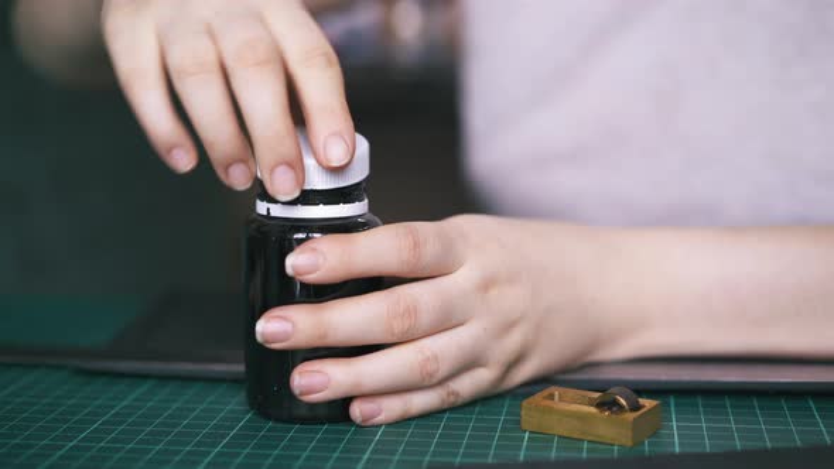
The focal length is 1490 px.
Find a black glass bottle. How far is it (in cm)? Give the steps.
Position in the image: (279, 287)
Endpoints: (273, 417), (358, 134)
Size in pixels = sqrt((358 - 273)^2 + (417 - 134)^2) = 295 px
Real size ≈ 10.7 cm
Depth = focal length * real size / size in pixels = 1490 * 10.7 / 295 = 54.0 cm
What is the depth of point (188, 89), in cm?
55.0
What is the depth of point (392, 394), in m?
0.552
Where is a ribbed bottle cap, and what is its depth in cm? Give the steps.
Position in the image: (332, 175)
Endpoints: (257, 168), (369, 165)
Size in pixels = sqrt((369 - 257)^2 + (168 - 165)^2) = 112 px
Real size ≈ 4.0 cm
Depth = focal length * real size / size in pixels = 1490 * 4.0 / 112 = 53.2 cm
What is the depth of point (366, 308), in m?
0.537
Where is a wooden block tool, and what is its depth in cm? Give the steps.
Position in the image: (592, 414)
Endpoints: (522, 410), (659, 420)
Size in pixels = sqrt((659 - 522)^2 + (420 - 410)^2) = 137 px
Real size ≈ 4.9 cm
Depth = focal length * real size / size in pixels = 1490 * 4.9 / 137 = 53.3 cm
